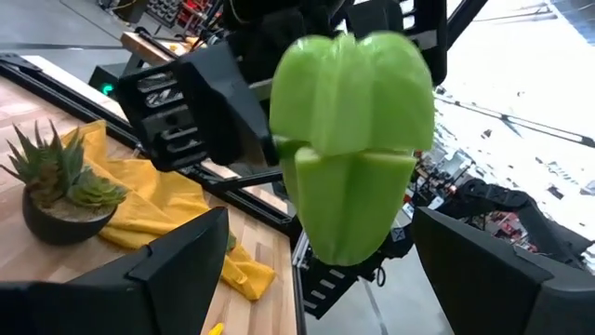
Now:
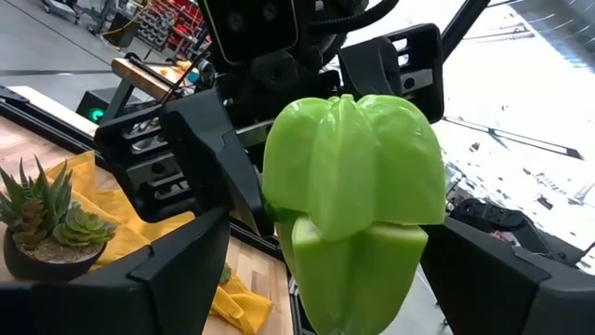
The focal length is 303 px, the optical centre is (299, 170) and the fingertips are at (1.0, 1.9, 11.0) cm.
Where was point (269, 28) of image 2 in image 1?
out of view
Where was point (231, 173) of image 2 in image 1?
[240, 111]
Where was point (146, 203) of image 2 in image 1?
[160, 154]
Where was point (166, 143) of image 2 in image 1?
[181, 97]
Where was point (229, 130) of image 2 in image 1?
[239, 80]
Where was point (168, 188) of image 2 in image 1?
[181, 143]
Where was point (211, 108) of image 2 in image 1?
[223, 60]
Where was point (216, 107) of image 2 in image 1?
[227, 60]
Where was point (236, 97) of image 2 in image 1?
[246, 54]
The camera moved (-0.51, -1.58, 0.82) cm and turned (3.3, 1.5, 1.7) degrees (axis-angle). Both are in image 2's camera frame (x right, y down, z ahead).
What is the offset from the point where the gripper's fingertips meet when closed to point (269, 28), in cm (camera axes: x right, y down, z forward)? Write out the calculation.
Match in image 1: out of view, so can't triangulate
Estimated depth: about 15.4 cm
Right of the camera = (x - centre x) * depth / focal length = (269 - 299) * 15.4 / 303 = -1.5 cm
Down from the camera = (y - centre y) * depth / focal length = (28 - 170) * 15.4 / 303 = -7.2 cm
Offset = (right, down, depth) - fingertips = (-1.5, -7.2, 15.4) - (1.0, 1.9, 11.0) = (-2.5, -9.1, 4.4) cm
Would closing now pinch that exact spot? no
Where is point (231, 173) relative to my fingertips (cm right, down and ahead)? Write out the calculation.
Match in image 1: (240, 111)
Lens distortion: small
Without the rotation = (240, 111) rotated by (-3.3, -1.5, -1.7) degrees = (231, 131)
Parallax in y = 131 - 173 = -42 px
Pixels from centre = 131 - 170 = -39 px
Depth = (focal length * move down - pixels from centre * move ahead) / parallax = (303 * (-1.58) - (-39) * 0.82) / (-42) = (-478.74 - (-31.98)) / (-42) = -446.76 / (-42) = 10.6 cm
Right of the camera = (x - centre x) * depth / focal length = (231 - 299) * 10.6 / 303 = -2.4 cm
Down from the camera = (y - centre y) * depth / focal length = (173 - 170) * 10.6 / 303 = 0.1 cm
Offset = (right, down, depth) - fingertips = (-2.4, 0.1, 10.6) - (1.0, 1.9, 11.0) = (-3.4, -1.8, -0.4) cm
Would closing now pinch that exact spot? no
